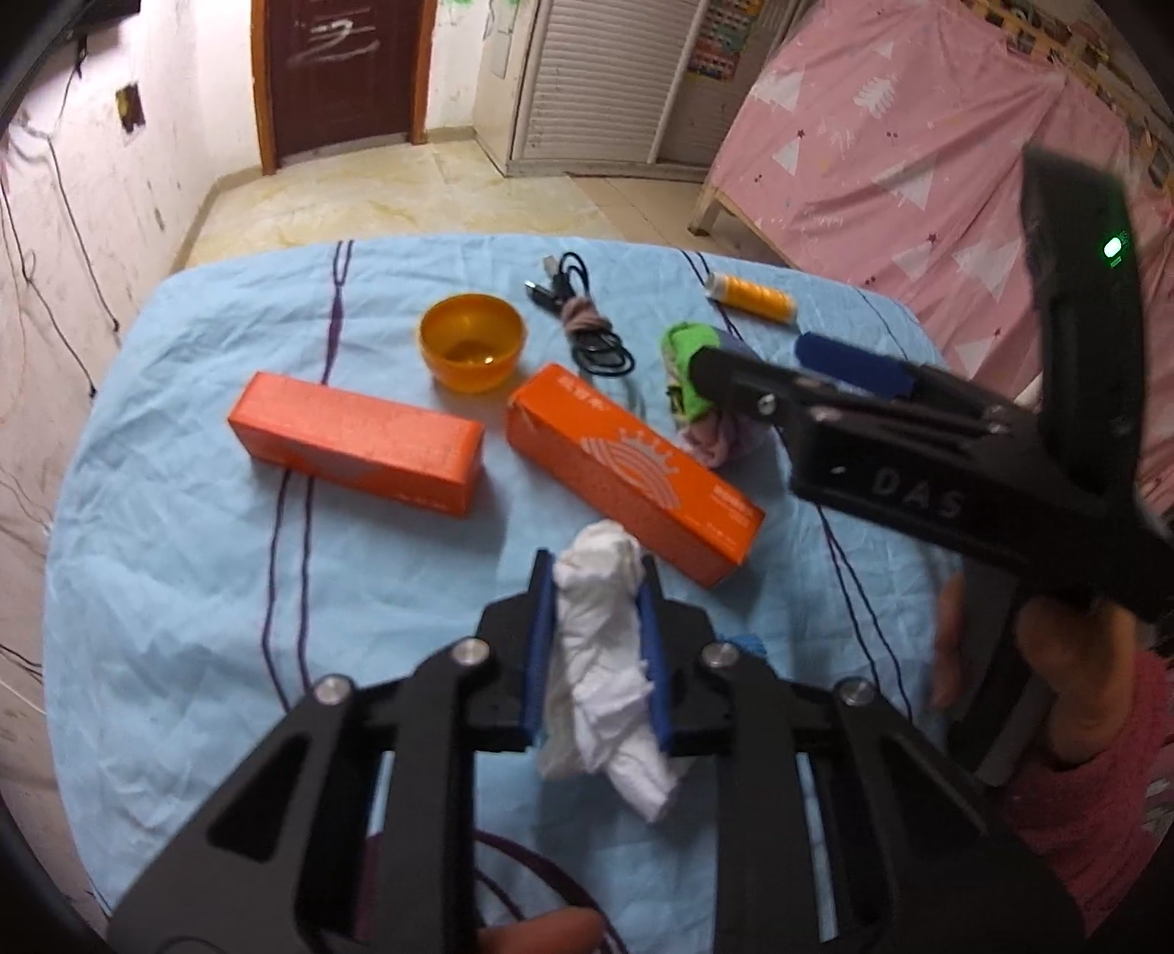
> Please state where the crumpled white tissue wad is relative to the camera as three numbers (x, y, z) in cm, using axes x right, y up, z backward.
[0.3, -4.0, -9.4]
